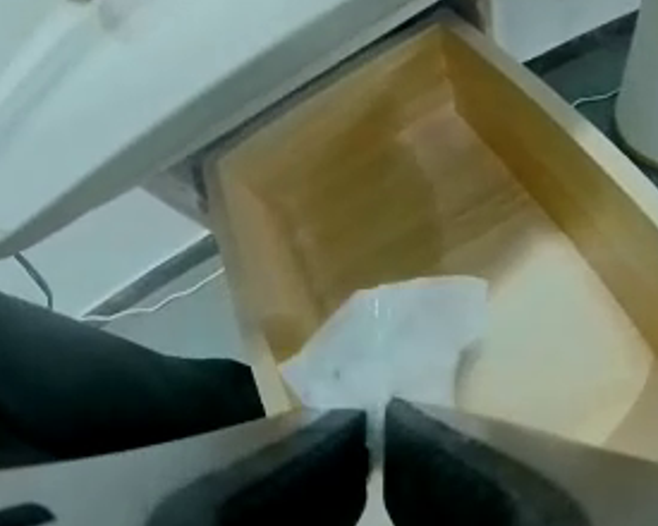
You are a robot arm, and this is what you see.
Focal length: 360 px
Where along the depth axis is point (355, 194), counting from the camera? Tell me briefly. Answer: Roughly 30.1 cm from the viewpoint.
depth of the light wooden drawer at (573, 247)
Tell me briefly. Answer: I'd estimate 22.0 cm.
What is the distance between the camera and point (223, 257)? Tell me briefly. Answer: Estimated at 22.6 cm.
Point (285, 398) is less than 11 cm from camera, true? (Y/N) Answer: N.
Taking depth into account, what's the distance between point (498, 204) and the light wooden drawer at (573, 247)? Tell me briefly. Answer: It's about 6.4 cm.
